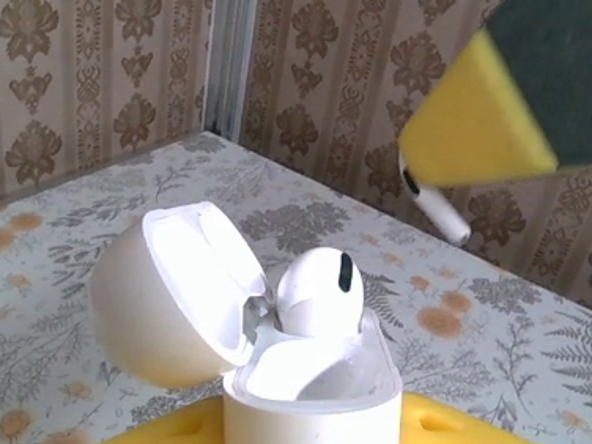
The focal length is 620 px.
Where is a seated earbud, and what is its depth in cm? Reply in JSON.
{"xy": [320, 290], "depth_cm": 9.7}
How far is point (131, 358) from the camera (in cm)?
6.9
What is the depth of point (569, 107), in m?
0.13
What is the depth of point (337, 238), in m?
0.65
